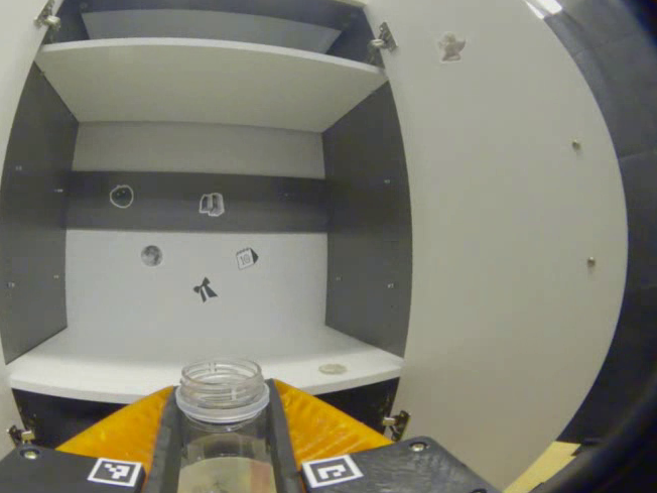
So how far away from us is the spot at pixel (139, 442) in this picture?
a: 26.8 cm
b: 50.3 cm
c: 7.6 cm
d: 14.3 cm

c

How far is the spot at pixel (139, 442) away from the spot at pixel (390, 22)?
a: 37.6 cm
b: 56.5 cm
c: 25.0 cm
d: 16.6 cm

b

Does the spot at pixel (155, 415) appear deeper in the image than the spot at pixel (390, 22)?
a: No
b: Yes

a

